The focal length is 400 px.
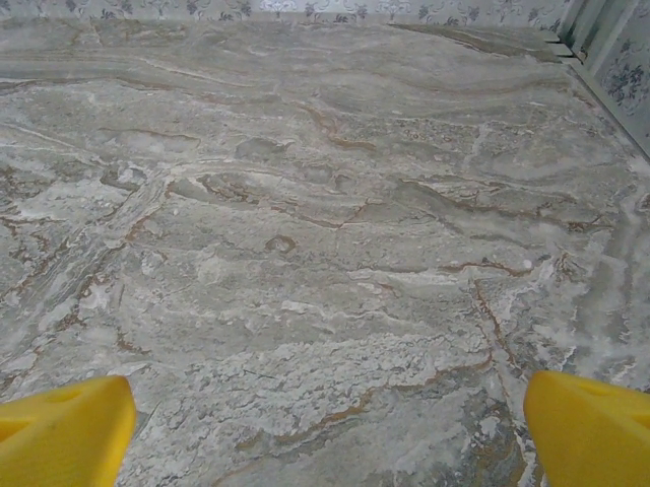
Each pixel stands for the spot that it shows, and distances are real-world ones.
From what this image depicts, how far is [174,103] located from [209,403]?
8.29 inches

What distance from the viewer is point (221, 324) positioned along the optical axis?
17.2 cm

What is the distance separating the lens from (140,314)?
17.4 cm

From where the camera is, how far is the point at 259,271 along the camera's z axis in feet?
0.623

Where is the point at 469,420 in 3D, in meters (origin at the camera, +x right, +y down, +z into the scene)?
(0.055, 0.067, 0.150)

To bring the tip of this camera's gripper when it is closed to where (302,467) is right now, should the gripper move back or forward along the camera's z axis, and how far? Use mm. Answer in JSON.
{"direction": "forward", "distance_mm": 45}

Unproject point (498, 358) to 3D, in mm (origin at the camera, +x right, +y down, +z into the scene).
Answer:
(72, 48, 166)

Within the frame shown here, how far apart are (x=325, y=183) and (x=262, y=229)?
49 millimetres

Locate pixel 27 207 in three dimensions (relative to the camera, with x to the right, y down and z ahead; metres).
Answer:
(-0.160, -0.020, 0.210)

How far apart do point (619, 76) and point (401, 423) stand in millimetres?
412

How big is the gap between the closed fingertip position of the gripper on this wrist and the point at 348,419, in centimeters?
6.4

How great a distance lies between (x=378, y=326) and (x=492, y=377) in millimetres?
50

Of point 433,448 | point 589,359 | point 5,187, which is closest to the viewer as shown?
point 433,448

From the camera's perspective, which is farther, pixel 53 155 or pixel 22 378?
pixel 53 155

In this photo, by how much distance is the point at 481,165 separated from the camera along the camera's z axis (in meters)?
0.246

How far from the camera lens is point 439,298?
0.604ft

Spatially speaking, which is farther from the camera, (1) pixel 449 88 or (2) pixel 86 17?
(2) pixel 86 17

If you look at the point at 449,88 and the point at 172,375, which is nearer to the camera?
the point at 172,375

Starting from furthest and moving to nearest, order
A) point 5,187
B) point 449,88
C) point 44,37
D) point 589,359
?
1. point 44,37
2. point 449,88
3. point 5,187
4. point 589,359

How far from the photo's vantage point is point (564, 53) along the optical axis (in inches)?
15.27

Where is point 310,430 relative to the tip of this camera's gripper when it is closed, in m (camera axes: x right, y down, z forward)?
(-0.007, 0.034, 0.053)

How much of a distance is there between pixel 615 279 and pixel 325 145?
0.573 feet

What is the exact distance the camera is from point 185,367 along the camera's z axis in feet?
0.523

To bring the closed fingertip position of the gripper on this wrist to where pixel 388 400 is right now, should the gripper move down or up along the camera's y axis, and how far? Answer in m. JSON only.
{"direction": "down", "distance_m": 0.026}

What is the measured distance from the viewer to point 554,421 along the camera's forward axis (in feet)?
0.274

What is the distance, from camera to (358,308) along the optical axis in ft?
0.587

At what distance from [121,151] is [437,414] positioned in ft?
0.744
